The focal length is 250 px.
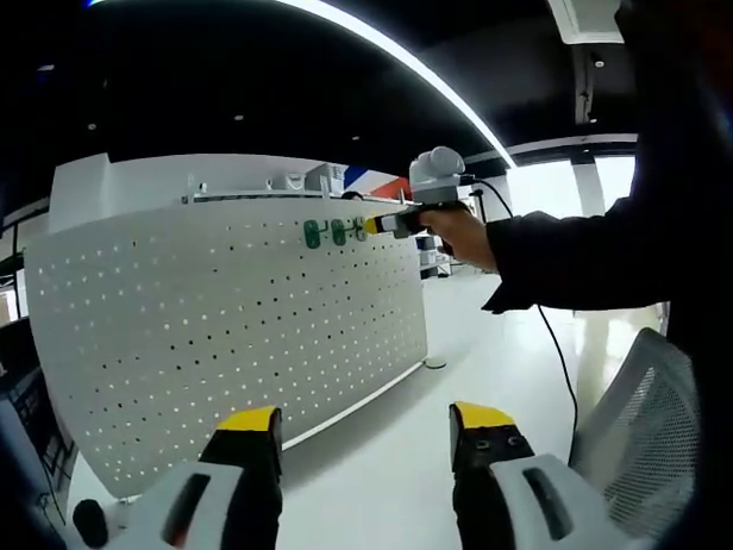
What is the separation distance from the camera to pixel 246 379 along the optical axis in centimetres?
28.6

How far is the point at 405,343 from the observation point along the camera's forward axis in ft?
1.714

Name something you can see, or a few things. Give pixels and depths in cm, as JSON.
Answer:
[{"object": "white counter", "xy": [373, 470], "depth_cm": 25.5}, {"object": "hooks", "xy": [337, 232], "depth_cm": 40.6}, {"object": "whole pegboard", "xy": [219, 326], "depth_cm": 26.8}]

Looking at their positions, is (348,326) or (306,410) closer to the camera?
(306,410)

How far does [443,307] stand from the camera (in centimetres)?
106.7

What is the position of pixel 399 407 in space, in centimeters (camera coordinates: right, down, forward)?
(5.9, 23.5, 40.2)

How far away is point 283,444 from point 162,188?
111.93 inches

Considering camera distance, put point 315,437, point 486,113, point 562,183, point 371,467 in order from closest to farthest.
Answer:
point 371,467 < point 315,437 < point 486,113 < point 562,183

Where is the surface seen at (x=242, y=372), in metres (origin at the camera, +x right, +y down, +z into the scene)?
(-0.162, 0.124, 0.282)

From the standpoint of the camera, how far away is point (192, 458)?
20.6 centimetres

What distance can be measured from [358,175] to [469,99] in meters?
2.335

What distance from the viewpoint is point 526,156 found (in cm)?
417.8

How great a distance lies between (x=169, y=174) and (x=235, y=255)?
2797 mm

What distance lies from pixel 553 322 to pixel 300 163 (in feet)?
11.336

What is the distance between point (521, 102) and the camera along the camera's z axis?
2.456 meters

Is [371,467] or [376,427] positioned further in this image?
[376,427]

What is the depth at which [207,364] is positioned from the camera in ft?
0.824

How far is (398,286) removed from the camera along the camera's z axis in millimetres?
511
